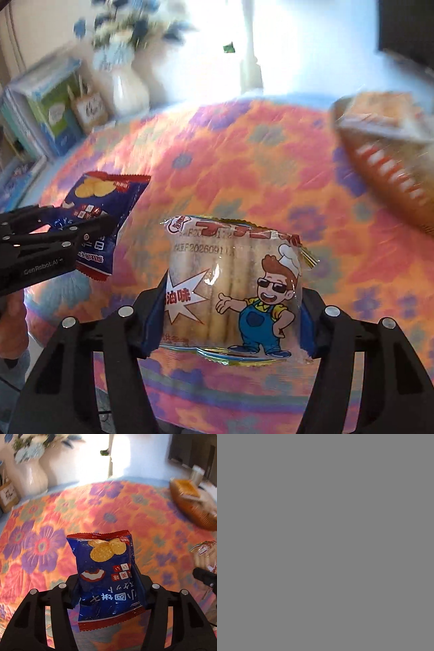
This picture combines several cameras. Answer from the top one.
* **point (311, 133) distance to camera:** 0.287m
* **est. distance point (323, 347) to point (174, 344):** 0.064m
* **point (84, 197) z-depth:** 0.170m
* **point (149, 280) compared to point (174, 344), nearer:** point (174, 344)
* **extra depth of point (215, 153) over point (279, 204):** 0.076m
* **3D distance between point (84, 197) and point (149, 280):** 0.103m
